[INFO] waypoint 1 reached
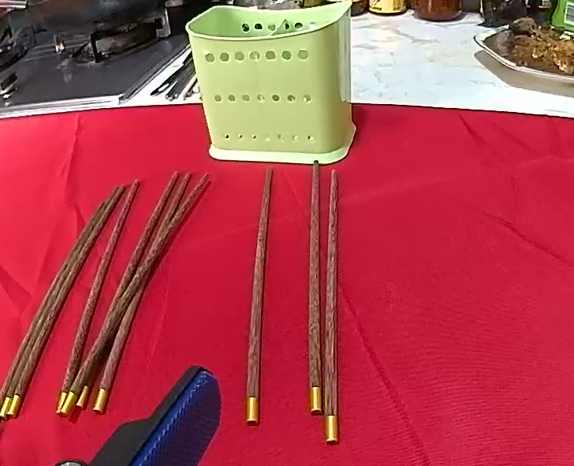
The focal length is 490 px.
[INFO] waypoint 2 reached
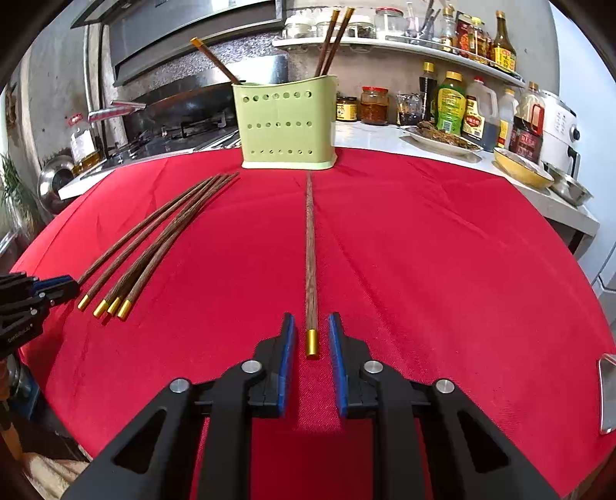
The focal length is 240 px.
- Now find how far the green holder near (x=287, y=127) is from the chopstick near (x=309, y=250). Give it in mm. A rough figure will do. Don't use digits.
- Two hundred millimetres.
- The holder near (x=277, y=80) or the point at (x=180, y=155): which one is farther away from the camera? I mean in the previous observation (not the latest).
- The point at (x=180, y=155).
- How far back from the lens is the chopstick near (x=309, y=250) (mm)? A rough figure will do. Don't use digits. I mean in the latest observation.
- One hundred eighty-two millimetres.
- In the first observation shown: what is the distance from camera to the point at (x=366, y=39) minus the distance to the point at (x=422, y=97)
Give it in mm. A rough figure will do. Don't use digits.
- One hundred eighty-four millimetres.
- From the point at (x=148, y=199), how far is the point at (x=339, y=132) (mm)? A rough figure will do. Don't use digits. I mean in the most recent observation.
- Four hundred eighty-one millimetres.
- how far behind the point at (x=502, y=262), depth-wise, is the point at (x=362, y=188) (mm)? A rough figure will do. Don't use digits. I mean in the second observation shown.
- Ninety-seven millimetres.
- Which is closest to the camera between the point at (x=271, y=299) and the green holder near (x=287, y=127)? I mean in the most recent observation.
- The point at (x=271, y=299).
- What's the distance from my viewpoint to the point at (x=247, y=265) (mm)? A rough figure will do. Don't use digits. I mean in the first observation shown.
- Three hundred sixty-four millimetres.
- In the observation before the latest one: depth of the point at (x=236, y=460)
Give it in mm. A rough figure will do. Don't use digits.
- Two hundred fifty millimetres.
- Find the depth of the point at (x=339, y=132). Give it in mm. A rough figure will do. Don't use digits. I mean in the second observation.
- Five hundred forty-seven millimetres.
